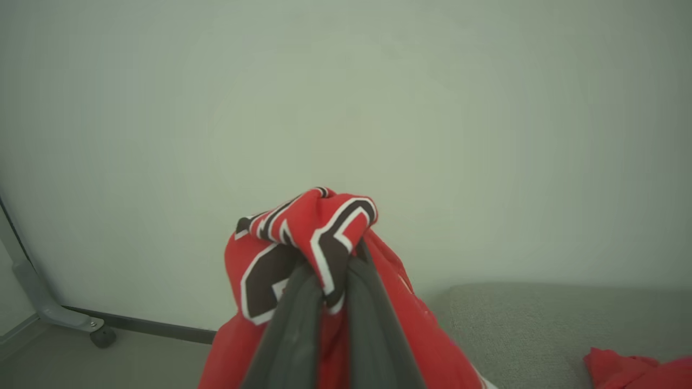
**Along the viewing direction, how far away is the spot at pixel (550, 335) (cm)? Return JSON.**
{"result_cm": 32.8}

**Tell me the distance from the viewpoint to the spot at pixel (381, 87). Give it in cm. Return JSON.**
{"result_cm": 40.2}

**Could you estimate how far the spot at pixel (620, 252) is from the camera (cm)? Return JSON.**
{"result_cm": 44.8}

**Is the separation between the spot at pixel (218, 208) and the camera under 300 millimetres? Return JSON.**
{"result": false}

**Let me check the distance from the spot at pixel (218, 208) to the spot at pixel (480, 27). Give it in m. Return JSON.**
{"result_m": 0.539}

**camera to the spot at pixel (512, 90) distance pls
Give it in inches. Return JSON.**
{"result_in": 14.9}

